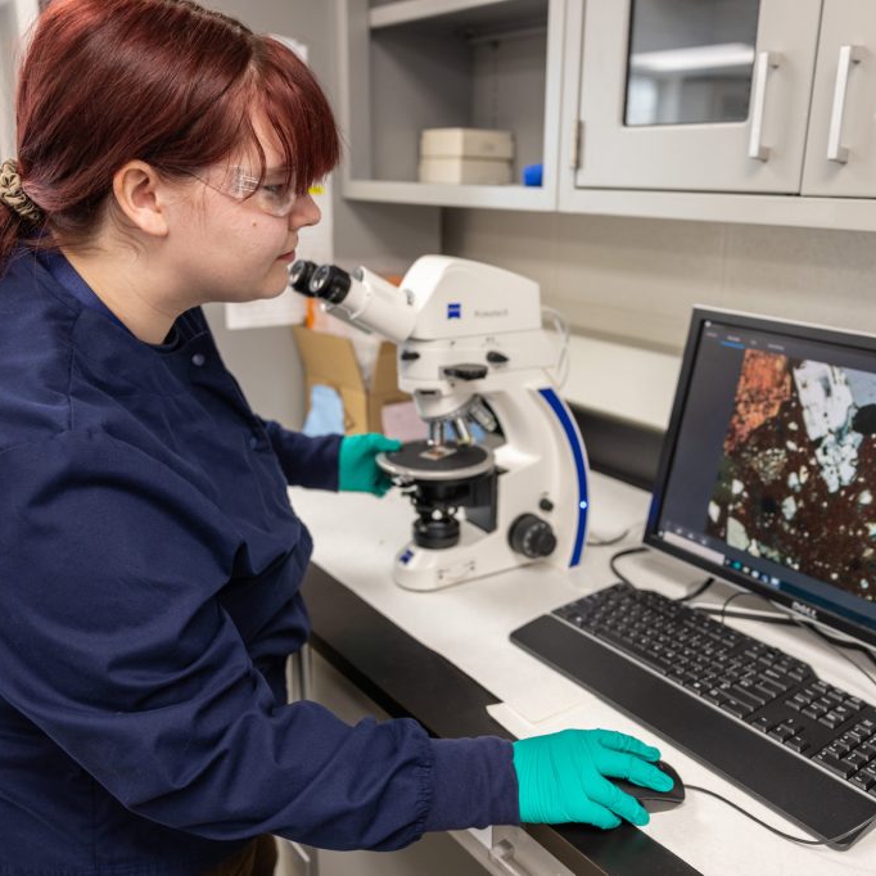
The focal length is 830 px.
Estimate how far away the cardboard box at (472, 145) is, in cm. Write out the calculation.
Opposite edges: (420, 141), (514, 145)
Actual size ≈ 19.9 cm
Apparent size = √((514 − 420)² + (145 − 141)²) = 94 px
Depth = focal length × actual size ÷ apparent size = 830 × 19.9 ÷ 94 = 175.7 cm
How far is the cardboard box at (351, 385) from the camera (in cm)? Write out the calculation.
Opposite edges: (295, 327), (387, 432)
Actual size ≈ 30.5 cm
Apparent size = √((387 − 295)² + (432 − 327)²) = 140 px
Depth = focal length × actual size ÷ apparent size = 830 × 30.5 ÷ 140 = 180.8 cm
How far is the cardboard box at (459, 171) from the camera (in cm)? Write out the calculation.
Opposite edges: (418, 170), (512, 172)
Actual size ≈ 20.1 cm
Apparent size = √((512 − 418)² + (172 − 170)²) = 94 px
Depth = focal length × actual size ÷ apparent size = 830 × 20.1 ÷ 94 = 177.5 cm
